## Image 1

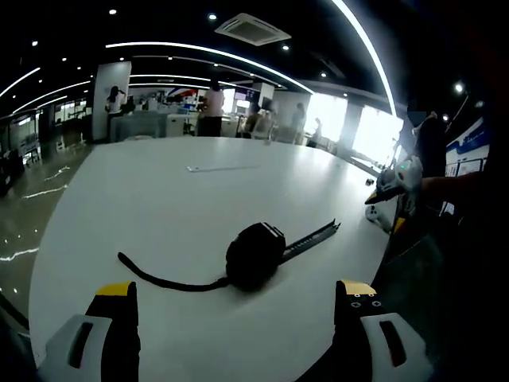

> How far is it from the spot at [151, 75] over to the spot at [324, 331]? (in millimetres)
6851mm
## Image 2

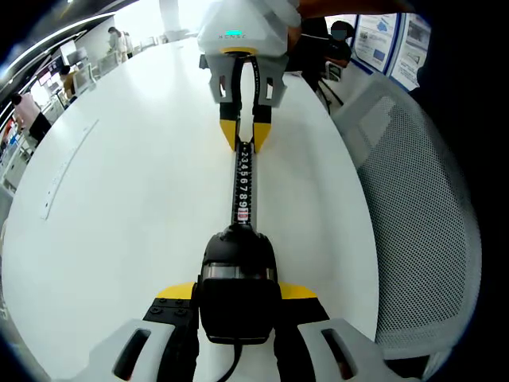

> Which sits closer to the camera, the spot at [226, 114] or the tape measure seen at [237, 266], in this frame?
the tape measure seen at [237, 266]
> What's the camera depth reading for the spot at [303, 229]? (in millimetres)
179mm
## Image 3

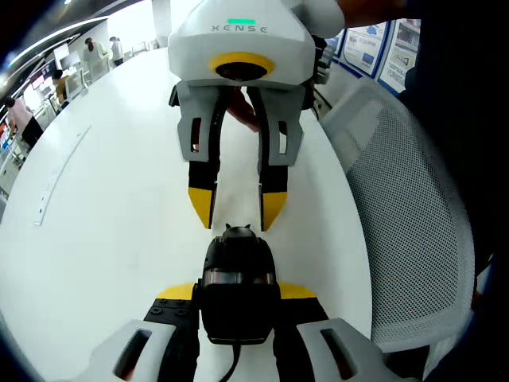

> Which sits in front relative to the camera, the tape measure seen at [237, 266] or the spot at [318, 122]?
the tape measure seen at [237, 266]
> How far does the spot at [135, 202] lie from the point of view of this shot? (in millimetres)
192mm
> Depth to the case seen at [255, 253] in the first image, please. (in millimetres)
205mm
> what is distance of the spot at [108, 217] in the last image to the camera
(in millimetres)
177mm
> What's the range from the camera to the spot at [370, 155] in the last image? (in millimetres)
223mm
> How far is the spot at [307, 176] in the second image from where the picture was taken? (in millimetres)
211mm
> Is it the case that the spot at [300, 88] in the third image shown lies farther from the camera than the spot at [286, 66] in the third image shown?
yep
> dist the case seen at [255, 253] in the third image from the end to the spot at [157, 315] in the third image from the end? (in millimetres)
154mm
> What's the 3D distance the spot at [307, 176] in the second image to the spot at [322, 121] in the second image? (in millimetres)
158mm
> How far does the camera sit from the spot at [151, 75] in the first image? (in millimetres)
3950mm
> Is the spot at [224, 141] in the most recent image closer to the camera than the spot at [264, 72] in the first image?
yep
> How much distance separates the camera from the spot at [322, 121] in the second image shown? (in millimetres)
276mm
